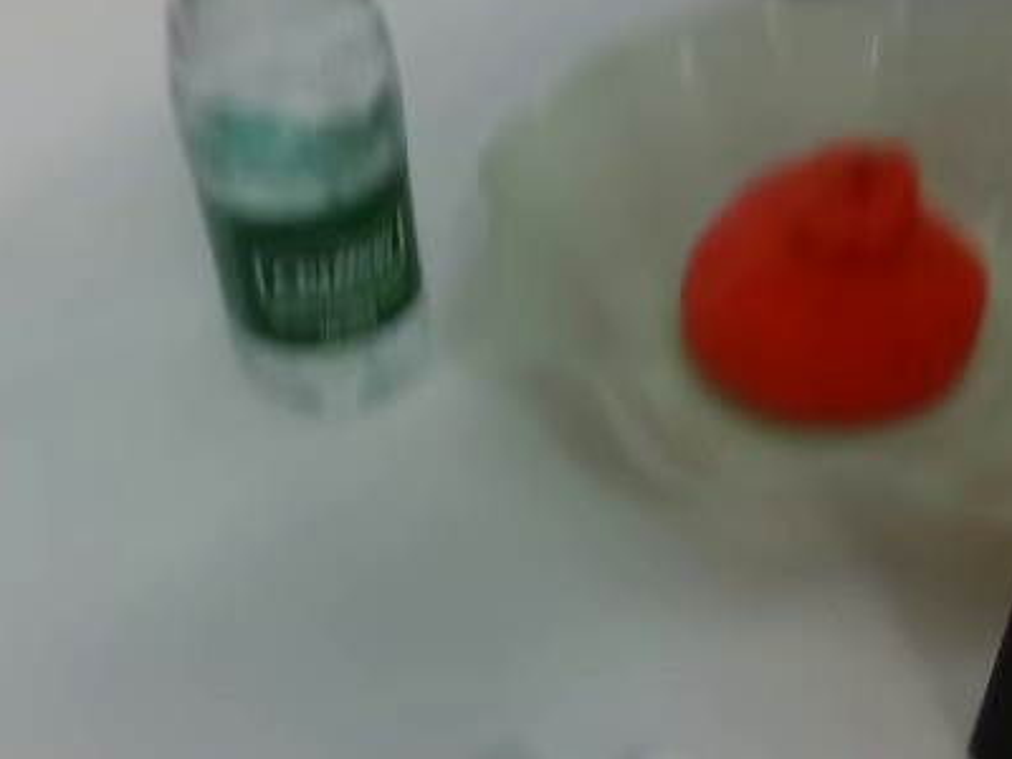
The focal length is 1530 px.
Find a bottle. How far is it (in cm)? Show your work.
Pixel: (287, 102)
Endpoints: (181, 123), (397, 96)
Size in pixels = √((397 − 181)² + (123 − 96)²) = 218 px
True size ≈ 5.5 cm
Distance from the camera = focal length × true size / size in pixels = 1530 × 5.5 / 218 = 38.6 cm
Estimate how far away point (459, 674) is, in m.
0.385
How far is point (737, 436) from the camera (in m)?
0.427
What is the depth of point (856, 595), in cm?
39.2
